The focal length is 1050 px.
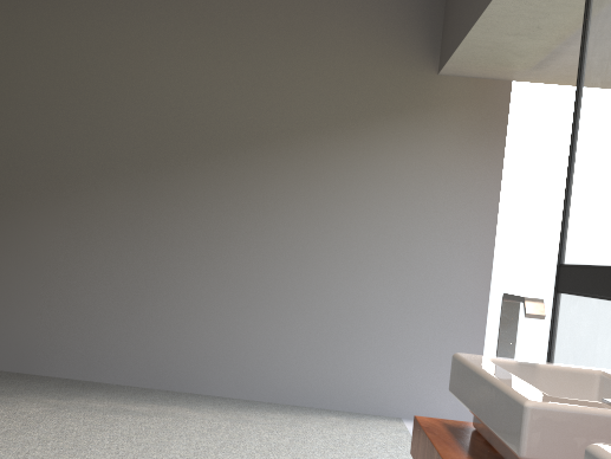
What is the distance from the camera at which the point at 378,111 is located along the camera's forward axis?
23.5ft

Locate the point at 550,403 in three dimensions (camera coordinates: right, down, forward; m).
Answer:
(0.34, 0.25, 1.51)

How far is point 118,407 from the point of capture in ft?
20.3

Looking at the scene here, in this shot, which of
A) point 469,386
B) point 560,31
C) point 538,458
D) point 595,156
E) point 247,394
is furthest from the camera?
point 247,394

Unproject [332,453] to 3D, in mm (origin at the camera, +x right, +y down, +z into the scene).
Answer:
(141, 1180, 5534)

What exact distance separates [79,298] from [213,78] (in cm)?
177

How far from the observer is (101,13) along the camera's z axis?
719cm

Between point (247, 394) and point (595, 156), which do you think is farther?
point (247, 394)

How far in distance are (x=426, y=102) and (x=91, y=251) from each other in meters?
2.49

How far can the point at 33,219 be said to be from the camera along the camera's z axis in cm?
716

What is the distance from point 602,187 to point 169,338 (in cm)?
330

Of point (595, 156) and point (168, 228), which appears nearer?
point (595, 156)

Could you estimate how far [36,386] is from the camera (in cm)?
662

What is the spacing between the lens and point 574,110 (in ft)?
11.5

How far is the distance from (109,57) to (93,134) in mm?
541

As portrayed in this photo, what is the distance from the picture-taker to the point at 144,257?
282 inches

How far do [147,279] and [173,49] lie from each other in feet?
5.23

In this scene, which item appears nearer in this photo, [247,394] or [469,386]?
[469,386]

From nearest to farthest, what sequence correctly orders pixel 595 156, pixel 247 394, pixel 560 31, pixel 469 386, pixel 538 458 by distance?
pixel 538 458
pixel 469 386
pixel 595 156
pixel 560 31
pixel 247 394

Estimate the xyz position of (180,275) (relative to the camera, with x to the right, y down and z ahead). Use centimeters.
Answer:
(-86, 31, 715)

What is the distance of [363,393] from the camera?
713 cm

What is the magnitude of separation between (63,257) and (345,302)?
1.97m

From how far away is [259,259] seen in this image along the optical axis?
23.5 ft
